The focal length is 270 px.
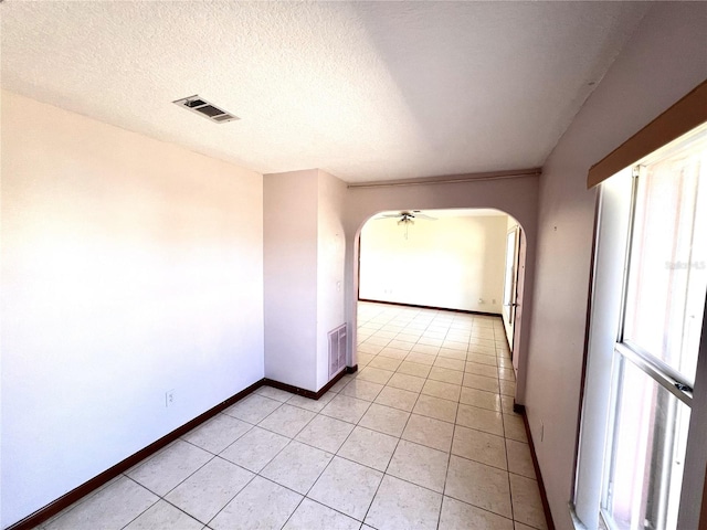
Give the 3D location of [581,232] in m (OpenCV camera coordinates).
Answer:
(1.12, -0.16, 1.33)

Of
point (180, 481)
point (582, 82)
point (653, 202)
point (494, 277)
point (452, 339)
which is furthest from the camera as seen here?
point (494, 277)

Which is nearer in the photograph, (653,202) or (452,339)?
(653,202)

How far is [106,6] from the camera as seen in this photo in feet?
2.88

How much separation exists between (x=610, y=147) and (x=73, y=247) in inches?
110

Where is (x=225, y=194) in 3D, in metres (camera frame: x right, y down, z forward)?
(-1.22, -0.67, 2.61)

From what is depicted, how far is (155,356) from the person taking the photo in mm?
2102

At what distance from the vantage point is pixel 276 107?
153 centimetres

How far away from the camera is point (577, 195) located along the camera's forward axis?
1.42 meters

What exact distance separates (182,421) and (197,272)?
4.19ft

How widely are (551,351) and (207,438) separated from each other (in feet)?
8.94

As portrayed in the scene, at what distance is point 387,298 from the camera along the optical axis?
24.2 feet

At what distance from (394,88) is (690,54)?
97 cm

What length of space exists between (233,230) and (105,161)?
1.07 m

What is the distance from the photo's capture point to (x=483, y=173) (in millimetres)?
2746

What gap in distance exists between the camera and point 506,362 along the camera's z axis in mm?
3844

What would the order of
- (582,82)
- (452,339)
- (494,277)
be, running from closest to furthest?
(582,82)
(452,339)
(494,277)

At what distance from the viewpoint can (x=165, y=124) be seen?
1.77m

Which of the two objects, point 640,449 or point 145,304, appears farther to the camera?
point 145,304

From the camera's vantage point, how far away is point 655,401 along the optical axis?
35.9 inches

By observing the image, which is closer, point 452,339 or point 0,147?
point 0,147

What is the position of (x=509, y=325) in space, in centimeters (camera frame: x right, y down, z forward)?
(253, 98, 441)

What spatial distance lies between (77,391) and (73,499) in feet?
2.19
